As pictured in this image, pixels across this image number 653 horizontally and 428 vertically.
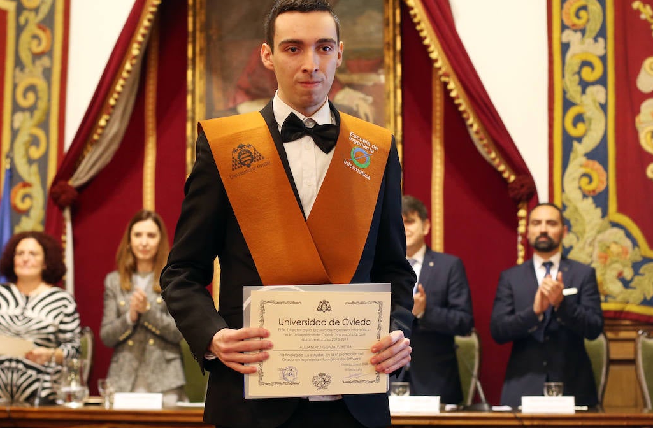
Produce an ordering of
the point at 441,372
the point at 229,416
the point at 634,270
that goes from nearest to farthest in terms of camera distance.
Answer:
the point at 229,416, the point at 441,372, the point at 634,270

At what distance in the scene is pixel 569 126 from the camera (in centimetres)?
527

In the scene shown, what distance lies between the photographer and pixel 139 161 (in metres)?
5.62

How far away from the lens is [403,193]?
5.40m

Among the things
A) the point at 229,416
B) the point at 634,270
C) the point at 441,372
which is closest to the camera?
the point at 229,416

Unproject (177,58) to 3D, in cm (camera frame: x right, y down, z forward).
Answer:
(-96, -101, 566)

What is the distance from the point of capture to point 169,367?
4222 millimetres

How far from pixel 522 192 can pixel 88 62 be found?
2858 millimetres

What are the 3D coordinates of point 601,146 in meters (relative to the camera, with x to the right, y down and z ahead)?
(1.61, -0.40, 5.22)

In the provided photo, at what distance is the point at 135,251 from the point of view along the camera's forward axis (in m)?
4.44

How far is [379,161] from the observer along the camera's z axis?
183 cm

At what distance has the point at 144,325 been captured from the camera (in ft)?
13.9

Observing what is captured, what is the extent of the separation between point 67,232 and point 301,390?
4179mm

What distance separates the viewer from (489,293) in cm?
525

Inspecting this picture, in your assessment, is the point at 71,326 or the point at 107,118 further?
the point at 107,118

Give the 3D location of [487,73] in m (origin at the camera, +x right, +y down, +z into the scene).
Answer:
(0.98, -0.85, 5.36)

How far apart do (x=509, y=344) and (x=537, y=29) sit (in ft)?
6.29

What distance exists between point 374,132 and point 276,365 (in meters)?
0.56

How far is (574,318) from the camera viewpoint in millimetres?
4046

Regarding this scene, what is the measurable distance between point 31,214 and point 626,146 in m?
3.67

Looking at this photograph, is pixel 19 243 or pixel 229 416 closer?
pixel 229 416

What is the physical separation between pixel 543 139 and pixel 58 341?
9.87 feet
